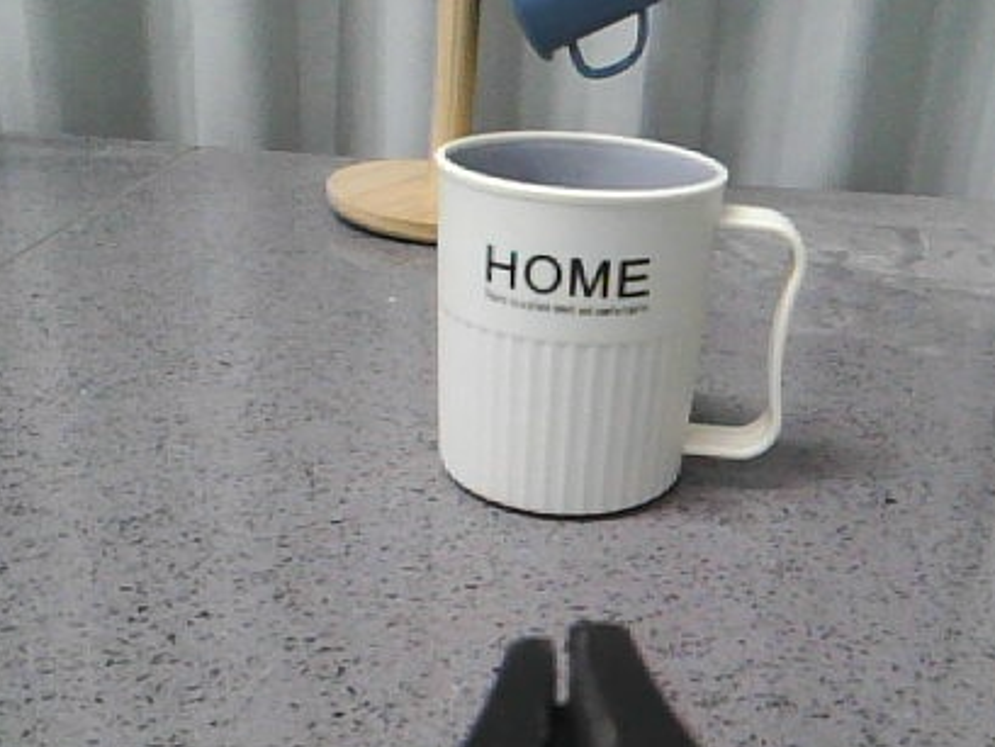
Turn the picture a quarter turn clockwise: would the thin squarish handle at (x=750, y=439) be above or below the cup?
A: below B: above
A
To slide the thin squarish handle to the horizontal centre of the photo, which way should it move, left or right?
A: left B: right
A
